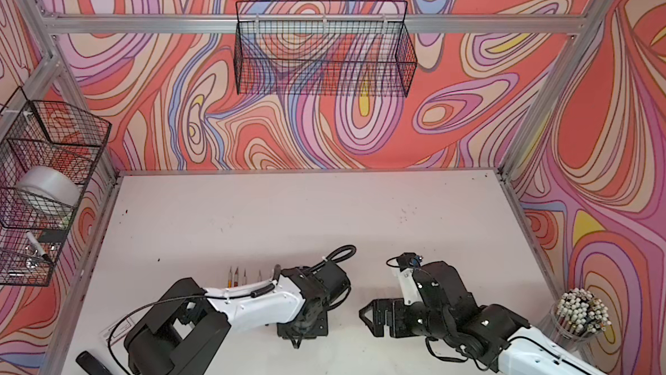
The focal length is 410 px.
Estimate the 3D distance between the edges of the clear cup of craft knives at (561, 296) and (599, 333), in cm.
8.1
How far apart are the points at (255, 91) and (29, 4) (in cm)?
51.3
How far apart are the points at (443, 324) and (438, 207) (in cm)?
55.9
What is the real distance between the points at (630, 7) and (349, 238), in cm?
75.8
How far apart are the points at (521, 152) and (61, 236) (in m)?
1.189
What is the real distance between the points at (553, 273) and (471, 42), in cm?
61.9
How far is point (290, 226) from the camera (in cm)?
109.7
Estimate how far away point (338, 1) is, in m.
0.910
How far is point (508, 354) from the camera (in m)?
0.539
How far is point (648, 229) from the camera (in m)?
0.769
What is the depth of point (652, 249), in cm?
75.5
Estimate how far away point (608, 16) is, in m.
0.877
